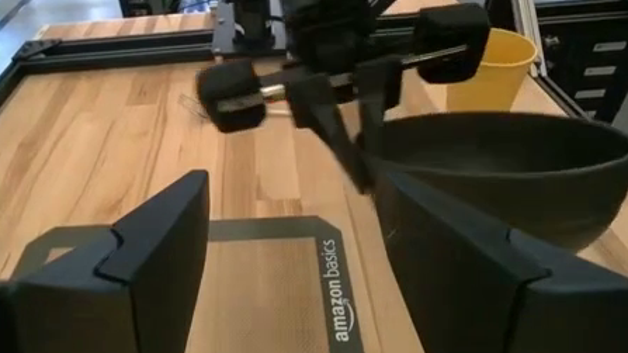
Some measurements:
the yellow cup depth estimate (centimetres) = 44.6
the yellow cup lateral displacement (centimetres; count right as positive) = +21.8
